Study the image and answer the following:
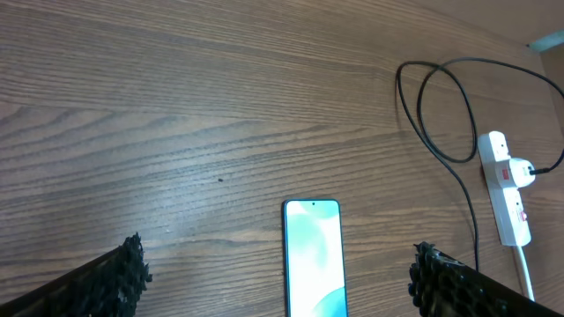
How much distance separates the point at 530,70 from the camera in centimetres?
71.6

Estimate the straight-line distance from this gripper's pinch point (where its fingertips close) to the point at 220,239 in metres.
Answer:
0.20

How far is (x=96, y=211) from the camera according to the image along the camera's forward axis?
23.9cm

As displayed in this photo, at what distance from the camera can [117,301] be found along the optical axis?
8.3 cm

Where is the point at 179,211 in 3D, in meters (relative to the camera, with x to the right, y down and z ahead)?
(-0.097, 0.049, 0.269)

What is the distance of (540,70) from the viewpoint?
0.76m

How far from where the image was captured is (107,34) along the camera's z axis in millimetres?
271

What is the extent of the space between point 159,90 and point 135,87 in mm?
21

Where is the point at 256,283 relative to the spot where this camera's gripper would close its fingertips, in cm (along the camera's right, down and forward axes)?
(-2.5, 9.2, 19.4)

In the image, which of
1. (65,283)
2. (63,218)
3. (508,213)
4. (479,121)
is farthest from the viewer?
(479,121)

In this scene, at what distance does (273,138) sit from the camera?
33.2 centimetres

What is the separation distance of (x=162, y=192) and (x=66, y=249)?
83mm

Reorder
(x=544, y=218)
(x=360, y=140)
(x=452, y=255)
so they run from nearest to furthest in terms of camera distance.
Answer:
(x=360, y=140) → (x=452, y=255) → (x=544, y=218)

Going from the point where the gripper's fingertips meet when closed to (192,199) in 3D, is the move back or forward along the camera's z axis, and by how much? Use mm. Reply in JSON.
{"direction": "forward", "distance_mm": 181}

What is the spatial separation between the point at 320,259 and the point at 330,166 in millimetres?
113

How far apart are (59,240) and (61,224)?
12mm

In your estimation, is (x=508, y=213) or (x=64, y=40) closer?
(x=64, y=40)

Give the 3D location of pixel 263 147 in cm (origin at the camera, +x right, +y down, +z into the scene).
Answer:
(-2.2, -1.4, 32.3)

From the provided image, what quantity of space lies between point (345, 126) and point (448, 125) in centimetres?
23.8

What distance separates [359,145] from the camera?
39.2cm

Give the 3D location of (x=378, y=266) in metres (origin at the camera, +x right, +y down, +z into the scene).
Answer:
(0.123, 0.137, 0.367)

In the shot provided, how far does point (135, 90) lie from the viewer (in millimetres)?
272

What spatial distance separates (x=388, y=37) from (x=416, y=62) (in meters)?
0.07

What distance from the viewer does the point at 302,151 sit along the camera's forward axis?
0.35m

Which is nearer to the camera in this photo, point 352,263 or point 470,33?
point 352,263

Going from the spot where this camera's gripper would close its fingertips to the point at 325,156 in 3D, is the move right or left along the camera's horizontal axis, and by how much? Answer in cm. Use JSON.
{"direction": "right", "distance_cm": 5.5}

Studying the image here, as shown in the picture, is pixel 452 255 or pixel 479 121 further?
pixel 479 121
